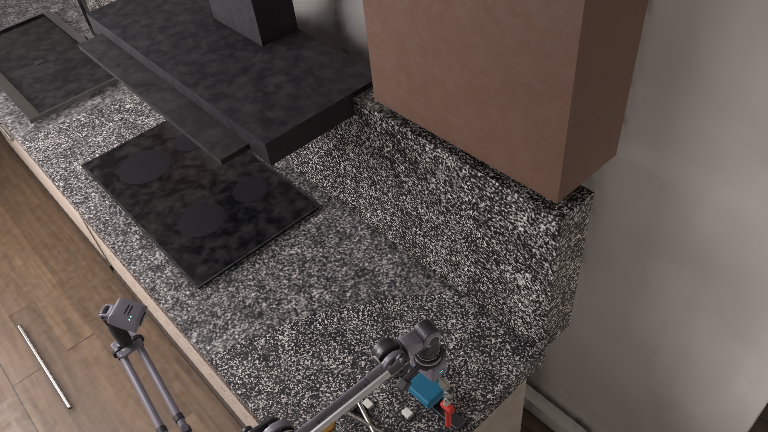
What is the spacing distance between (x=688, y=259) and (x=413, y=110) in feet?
2.745

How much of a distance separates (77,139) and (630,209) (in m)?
2.352

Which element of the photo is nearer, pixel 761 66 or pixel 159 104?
pixel 761 66

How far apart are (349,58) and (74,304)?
2.261m

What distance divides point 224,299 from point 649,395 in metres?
1.466

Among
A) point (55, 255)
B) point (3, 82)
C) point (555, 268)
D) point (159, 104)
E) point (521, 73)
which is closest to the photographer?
point (521, 73)

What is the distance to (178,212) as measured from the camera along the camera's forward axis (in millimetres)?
2481

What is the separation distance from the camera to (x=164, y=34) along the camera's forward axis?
2302mm

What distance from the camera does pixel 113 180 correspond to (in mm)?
2653

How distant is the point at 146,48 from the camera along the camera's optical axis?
7.359 ft

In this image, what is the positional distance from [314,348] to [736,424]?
1.287m

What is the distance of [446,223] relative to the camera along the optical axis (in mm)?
1937

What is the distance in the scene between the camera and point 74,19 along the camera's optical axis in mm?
3736

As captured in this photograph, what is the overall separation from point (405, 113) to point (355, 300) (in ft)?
2.157

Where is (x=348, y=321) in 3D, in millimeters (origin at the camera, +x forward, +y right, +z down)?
(2065, -113, 336)

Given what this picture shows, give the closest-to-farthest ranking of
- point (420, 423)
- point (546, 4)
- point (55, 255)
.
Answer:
point (546, 4) → point (420, 423) → point (55, 255)

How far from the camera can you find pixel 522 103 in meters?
1.441

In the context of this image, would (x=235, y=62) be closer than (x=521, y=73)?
No

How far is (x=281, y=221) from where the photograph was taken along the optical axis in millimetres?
2395

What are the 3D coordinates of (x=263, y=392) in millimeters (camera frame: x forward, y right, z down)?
(1913, -355, 520)

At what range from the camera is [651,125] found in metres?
1.585

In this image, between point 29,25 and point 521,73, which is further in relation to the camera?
point 29,25

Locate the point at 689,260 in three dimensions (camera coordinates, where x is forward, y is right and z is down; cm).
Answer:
(172.8, 81.3, 11.8)
